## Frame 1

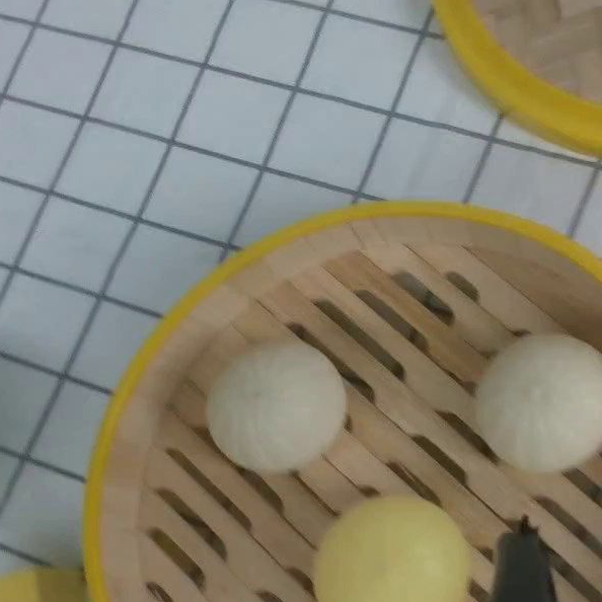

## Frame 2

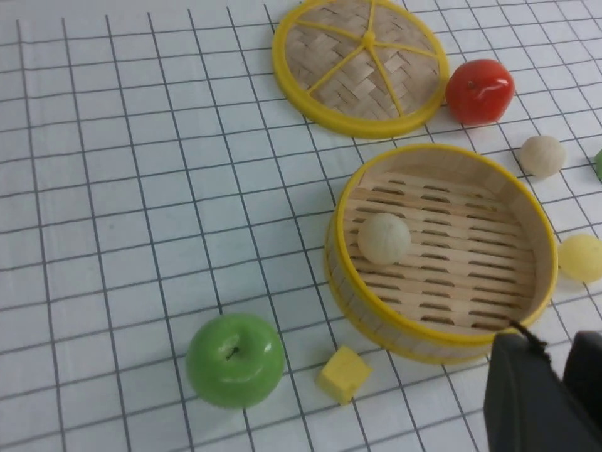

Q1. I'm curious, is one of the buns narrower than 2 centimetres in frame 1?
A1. No

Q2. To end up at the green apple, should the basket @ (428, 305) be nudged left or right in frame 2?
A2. Left

